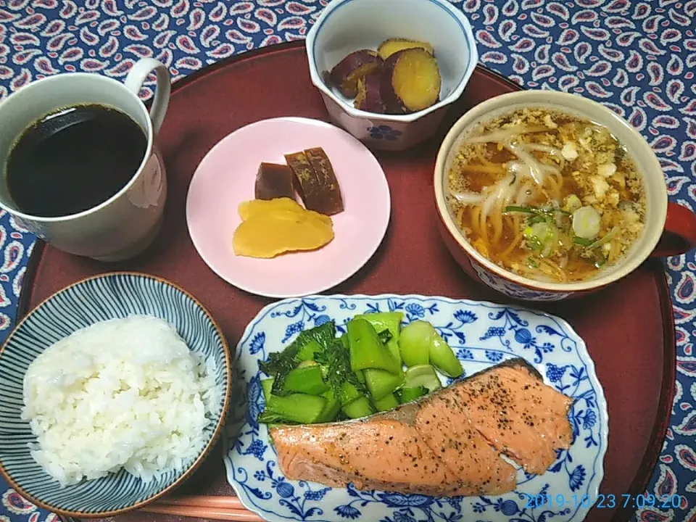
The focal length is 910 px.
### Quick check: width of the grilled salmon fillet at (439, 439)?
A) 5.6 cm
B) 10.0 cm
A

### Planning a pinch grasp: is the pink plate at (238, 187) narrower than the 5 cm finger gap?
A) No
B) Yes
A

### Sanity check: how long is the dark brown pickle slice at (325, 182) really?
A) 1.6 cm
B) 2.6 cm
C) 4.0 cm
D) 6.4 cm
C

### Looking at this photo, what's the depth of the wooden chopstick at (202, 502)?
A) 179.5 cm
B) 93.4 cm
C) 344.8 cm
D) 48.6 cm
D

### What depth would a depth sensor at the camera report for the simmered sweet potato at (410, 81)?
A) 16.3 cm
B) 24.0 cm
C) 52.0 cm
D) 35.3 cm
C

